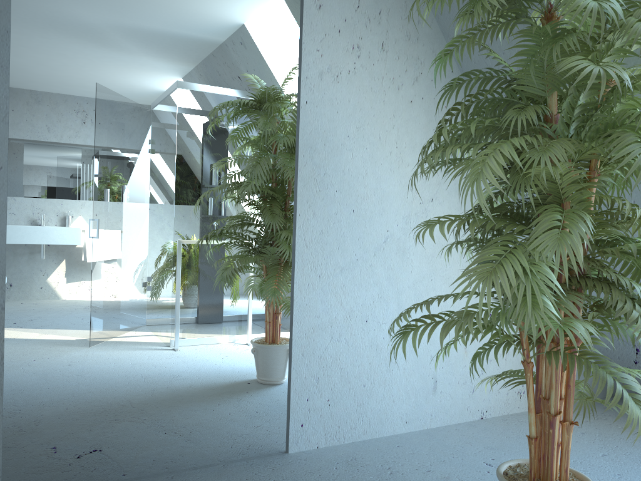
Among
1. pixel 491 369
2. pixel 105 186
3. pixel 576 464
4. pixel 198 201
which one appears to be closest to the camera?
pixel 105 186

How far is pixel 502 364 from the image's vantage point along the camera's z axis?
9.96 ft

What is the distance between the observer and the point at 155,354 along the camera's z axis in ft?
7.13

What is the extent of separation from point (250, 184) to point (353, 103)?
2.04 feet

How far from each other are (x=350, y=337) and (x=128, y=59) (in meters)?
1.50

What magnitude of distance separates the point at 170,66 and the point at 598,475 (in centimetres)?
242

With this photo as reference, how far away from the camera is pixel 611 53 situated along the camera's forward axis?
150cm

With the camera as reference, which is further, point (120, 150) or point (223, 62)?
point (223, 62)

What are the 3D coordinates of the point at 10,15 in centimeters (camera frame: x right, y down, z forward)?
(-105, -76, 188)

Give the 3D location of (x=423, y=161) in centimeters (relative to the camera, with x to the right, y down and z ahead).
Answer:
(32, -25, 172)

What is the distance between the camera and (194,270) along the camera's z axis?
2231mm

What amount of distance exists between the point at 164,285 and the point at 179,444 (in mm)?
646

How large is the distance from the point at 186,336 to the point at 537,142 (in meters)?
1.50

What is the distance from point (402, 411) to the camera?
8.94 feet

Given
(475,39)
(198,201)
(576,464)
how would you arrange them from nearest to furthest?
(475,39)
(198,201)
(576,464)

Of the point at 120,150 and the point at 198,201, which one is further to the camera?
the point at 198,201

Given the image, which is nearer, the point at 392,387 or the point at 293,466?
the point at 293,466

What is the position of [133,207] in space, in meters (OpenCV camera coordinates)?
(-0.71, -0.12, 2.11)

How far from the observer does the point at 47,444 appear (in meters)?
2.00

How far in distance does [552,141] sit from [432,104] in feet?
4.49

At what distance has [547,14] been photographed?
162 cm

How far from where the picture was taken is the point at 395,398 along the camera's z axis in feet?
8.87

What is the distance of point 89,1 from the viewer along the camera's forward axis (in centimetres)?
201
